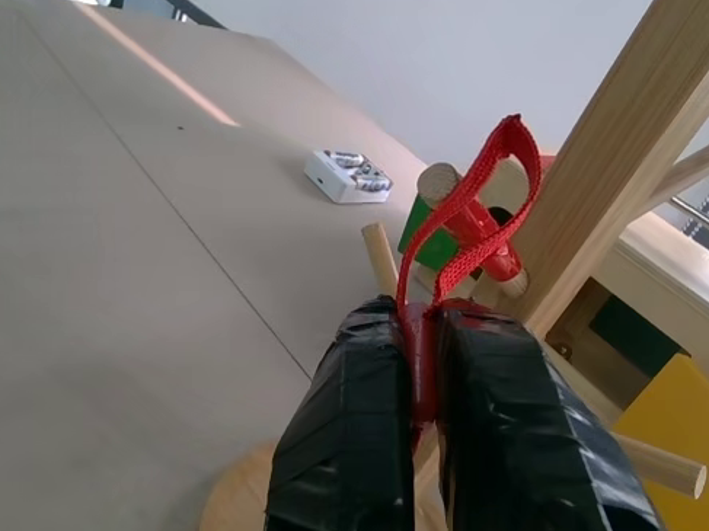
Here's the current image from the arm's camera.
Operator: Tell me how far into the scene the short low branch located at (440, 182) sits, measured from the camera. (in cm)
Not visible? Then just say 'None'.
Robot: 10.1 cm
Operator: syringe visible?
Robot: No
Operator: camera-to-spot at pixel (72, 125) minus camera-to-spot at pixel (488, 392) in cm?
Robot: 36.9 cm
